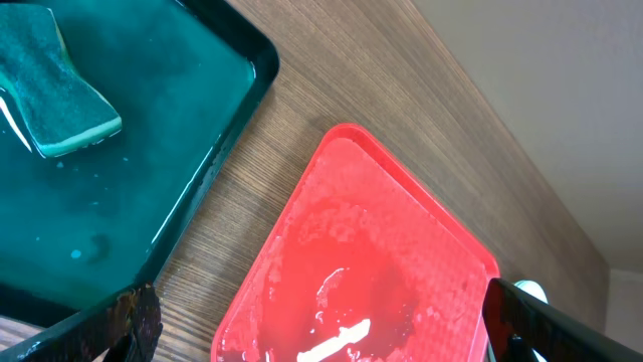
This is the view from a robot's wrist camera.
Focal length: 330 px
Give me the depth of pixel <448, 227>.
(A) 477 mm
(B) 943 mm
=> A
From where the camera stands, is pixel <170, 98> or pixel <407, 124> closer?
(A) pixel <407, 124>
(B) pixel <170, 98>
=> B
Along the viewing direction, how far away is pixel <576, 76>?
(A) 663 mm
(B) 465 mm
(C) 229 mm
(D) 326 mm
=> B
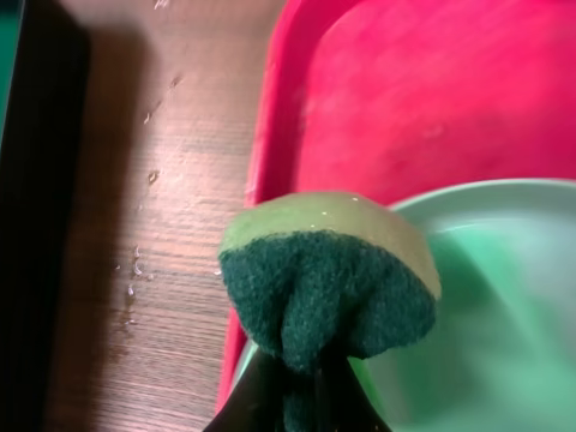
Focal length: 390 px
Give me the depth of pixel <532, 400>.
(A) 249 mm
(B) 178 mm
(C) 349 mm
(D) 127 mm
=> D
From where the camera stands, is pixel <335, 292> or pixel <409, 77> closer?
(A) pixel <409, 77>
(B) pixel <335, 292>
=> B
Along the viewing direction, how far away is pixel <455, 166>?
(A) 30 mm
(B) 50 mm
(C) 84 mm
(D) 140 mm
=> D
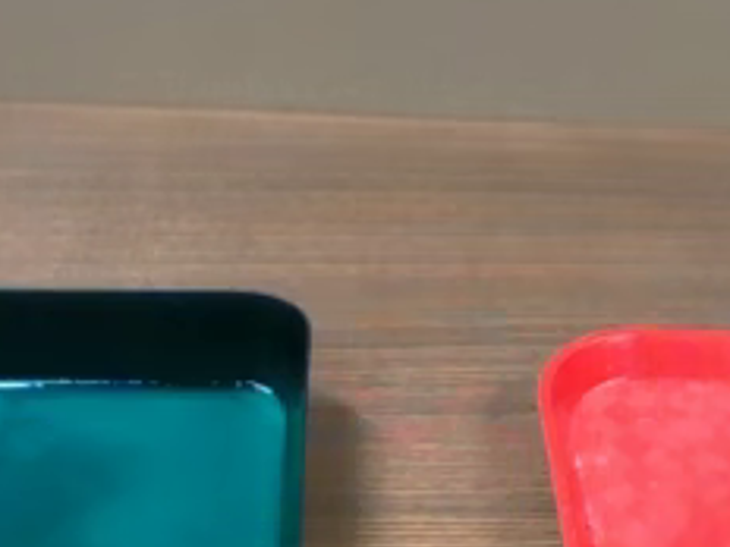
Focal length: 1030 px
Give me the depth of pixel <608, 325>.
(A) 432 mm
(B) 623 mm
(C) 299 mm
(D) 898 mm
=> A
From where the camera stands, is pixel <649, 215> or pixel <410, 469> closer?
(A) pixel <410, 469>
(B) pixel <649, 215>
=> A
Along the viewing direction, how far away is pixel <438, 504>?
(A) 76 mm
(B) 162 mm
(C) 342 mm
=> C
